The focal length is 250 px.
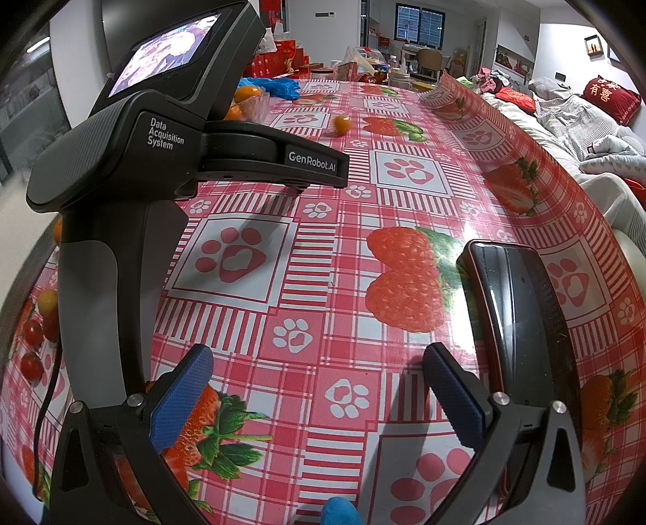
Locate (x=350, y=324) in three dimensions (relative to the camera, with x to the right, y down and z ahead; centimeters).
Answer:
(1.7, 2.4, 12.1)

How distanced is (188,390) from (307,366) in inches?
2.14

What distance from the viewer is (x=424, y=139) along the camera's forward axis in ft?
0.845

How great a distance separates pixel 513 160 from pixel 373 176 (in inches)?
7.26

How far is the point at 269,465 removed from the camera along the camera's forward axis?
0.268ft

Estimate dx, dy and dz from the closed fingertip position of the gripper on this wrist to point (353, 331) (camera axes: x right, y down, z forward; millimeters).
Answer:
(17, -9, -10)

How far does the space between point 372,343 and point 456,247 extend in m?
0.094

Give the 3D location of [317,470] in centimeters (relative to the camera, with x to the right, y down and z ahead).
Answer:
(0.1, 8.1, 8.1)

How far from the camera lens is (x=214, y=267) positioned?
14.3 centimetres

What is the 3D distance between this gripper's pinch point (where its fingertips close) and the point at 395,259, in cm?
6.7

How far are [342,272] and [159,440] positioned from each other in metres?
0.120

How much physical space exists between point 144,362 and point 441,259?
17.2cm

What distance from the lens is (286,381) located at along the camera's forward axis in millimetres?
105

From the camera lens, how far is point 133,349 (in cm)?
7.4

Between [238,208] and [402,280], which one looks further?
[238,208]

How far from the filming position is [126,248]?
0.068 m

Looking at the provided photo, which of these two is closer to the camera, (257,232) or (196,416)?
(196,416)

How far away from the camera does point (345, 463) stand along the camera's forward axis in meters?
0.082

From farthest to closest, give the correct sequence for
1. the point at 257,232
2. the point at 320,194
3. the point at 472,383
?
1. the point at 320,194
2. the point at 257,232
3. the point at 472,383

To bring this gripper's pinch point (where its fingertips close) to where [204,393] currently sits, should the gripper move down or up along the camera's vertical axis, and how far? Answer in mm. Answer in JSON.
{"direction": "down", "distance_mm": 19}

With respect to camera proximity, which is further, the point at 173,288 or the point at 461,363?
the point at 173,288

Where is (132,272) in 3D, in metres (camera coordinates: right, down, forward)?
(-0.067, -0.001, 0.072)

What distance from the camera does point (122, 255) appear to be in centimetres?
6.7

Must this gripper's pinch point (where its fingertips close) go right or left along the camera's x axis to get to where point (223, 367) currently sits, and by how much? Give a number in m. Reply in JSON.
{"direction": "left", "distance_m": 0.046}

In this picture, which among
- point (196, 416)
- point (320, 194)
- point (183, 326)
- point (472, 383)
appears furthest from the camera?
point (320, 194)

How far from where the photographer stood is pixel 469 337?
11.4cm

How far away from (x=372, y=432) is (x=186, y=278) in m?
0.133
